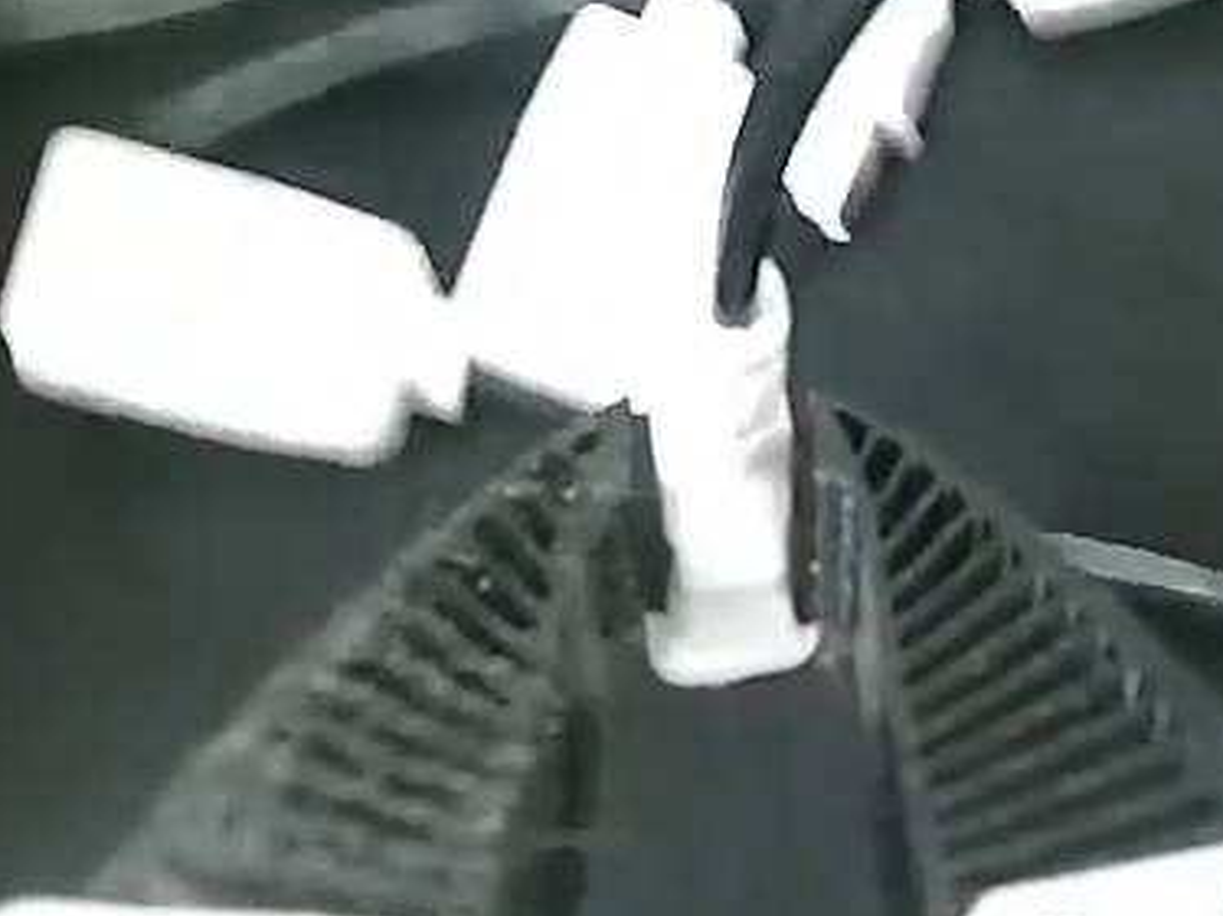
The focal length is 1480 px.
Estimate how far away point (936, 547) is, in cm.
11.1
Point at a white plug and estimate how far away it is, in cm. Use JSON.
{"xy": [184, 296], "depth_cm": 19.7}
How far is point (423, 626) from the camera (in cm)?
9.9
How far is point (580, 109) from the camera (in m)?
0.210
